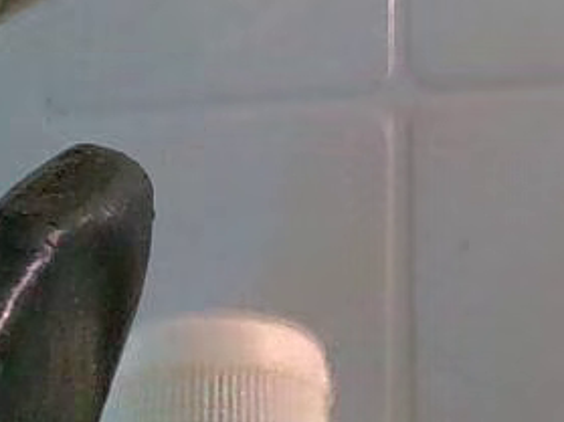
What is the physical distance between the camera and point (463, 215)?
0.590 feet

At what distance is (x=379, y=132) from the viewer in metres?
0.194

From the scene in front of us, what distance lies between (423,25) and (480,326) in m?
0.089

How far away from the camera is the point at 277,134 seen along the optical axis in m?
0.194

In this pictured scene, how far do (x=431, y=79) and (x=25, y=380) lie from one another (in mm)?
152

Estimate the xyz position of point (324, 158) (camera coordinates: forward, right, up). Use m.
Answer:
(0.189, 0.010, 0.012)

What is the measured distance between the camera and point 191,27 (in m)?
0.213

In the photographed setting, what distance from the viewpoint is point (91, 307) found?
0.085 meters

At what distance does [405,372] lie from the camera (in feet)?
0.508

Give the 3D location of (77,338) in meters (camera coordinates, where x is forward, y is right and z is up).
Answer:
(0.081, -0.019, -0.012)

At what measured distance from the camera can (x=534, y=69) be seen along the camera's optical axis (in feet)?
0.670

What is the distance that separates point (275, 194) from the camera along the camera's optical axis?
0.604ft

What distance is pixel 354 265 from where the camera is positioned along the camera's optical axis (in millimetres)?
172

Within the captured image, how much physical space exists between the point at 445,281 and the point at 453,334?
0.042ft

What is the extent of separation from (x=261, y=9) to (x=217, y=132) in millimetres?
43

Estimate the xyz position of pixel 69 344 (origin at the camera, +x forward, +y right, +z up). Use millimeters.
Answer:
(79, -20, -12)

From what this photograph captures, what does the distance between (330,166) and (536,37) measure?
2.77 inches
